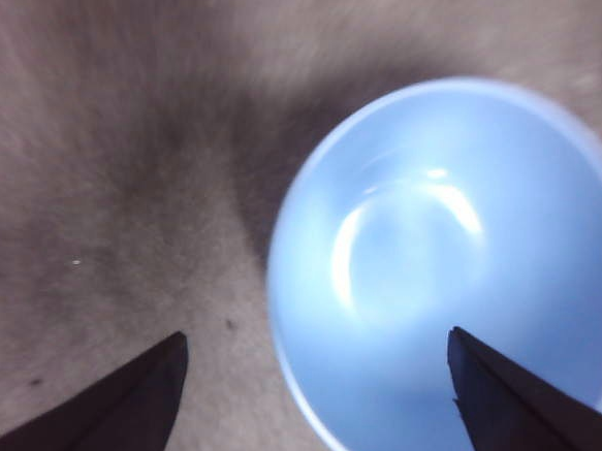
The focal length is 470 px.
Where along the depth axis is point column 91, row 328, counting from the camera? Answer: 18.2 centimetres.
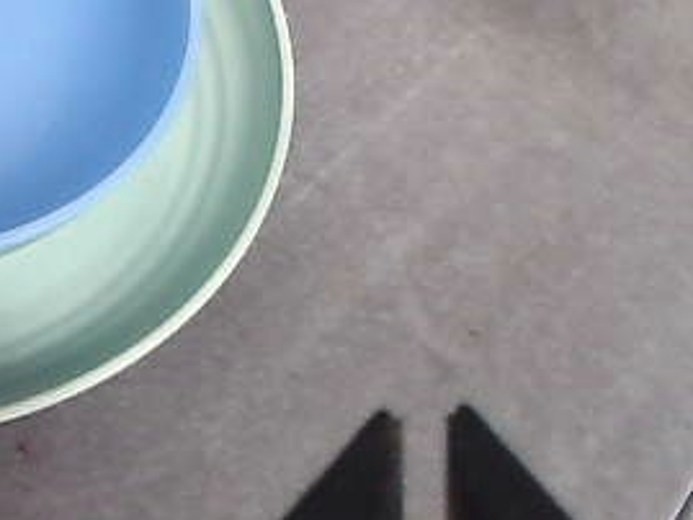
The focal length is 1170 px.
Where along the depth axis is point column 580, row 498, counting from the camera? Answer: 34.0 centimetres.
